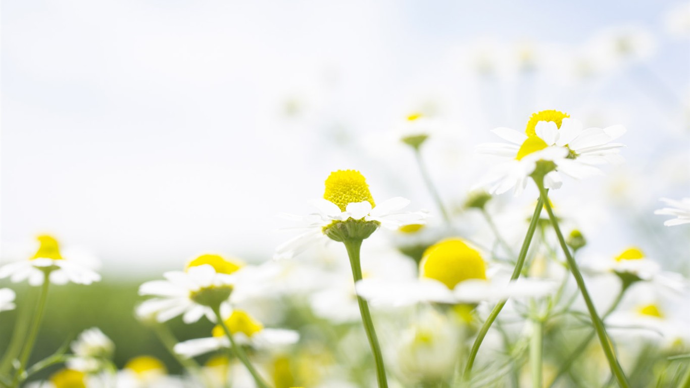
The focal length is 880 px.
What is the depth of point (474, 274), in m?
0.110
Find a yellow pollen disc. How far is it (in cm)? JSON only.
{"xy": [452, 263], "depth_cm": 11.1}
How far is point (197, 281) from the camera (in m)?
0.135
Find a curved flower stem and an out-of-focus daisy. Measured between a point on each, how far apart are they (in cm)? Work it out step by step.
Curved flower stem: at (584, 292), depth ≈ 10.1 cm
Out-of-focus daisy: at (450, 280), depth ≈ 10.9 cm
Offset across the image ≈ 1.4 cm
Depth offset = 10.9 − 10.1 = 0.8 cm
Total distance = √(offset across the image² + depth offset²) = √(1.4² + 0.8²) = 1.6 cm
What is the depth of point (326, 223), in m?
0.121
